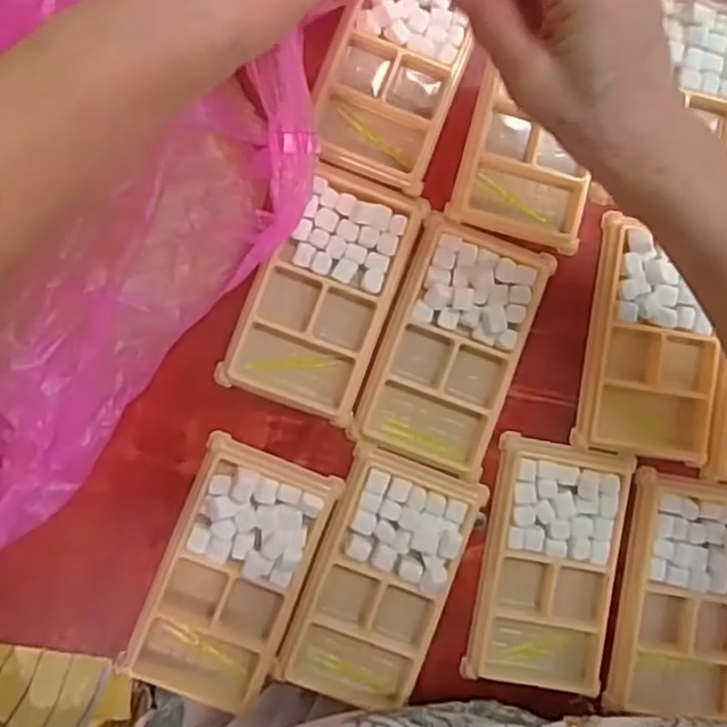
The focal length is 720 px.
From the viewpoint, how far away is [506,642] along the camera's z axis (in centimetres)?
44.6

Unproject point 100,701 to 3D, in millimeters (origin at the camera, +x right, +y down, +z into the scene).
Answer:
(-311, 391, 947)

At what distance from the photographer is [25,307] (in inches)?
13.76

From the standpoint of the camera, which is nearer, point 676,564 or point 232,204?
point 232,204

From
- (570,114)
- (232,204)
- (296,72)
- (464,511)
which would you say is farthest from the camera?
(464,511)

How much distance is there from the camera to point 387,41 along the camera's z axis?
392 mm

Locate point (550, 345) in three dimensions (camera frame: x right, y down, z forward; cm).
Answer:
(11.1, -1.3, 42.4)

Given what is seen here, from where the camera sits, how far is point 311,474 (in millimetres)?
426

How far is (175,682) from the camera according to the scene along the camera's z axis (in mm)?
444

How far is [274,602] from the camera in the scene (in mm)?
437

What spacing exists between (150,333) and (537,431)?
227mm

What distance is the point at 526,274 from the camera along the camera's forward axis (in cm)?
41.0

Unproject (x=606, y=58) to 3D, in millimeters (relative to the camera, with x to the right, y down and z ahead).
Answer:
(90, -112, 245)

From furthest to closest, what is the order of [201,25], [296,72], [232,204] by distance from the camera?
[232,204]
[296,72]
[201,25]

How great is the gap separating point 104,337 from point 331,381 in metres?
0.126

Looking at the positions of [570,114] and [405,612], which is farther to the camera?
[405,612]

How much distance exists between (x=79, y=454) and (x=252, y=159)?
178 mm

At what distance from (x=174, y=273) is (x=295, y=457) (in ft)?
0.417

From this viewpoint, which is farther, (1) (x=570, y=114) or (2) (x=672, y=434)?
(2) (x=672, y=434)

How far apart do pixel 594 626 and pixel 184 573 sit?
237mm

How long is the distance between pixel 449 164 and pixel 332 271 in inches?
3.73

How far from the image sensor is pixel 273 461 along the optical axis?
0.423 m

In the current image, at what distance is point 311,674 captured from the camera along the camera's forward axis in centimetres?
43.7
